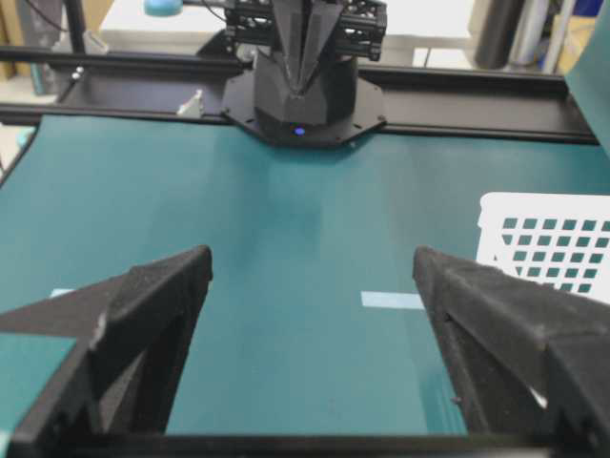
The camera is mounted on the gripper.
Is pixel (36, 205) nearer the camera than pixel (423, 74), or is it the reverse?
Pixel (36, 205)
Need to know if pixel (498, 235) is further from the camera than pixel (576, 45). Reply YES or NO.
NO
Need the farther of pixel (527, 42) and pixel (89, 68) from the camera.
Pixel (527, 42)
